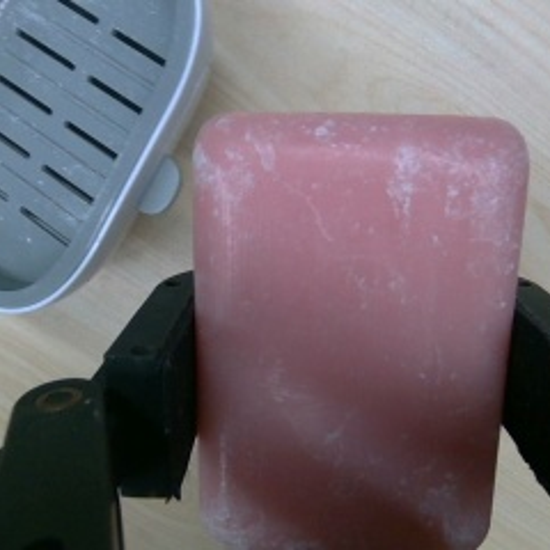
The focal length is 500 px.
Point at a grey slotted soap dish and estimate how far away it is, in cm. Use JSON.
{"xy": [51, 85], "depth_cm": 16.3}
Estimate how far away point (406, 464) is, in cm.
8.1
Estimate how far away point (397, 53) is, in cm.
19.3
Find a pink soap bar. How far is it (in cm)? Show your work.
Position in the image: (358, 207)
Edge pixels: (198, 331), (509, 331)
Apparent size = 509 - 198 = 311 px
Real size ≈ 5.0 cm
Distance from the camera = focal length × real size / apparent size = 500 × 5.0 / 311 = 8.0 cm
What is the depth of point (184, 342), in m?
0.079
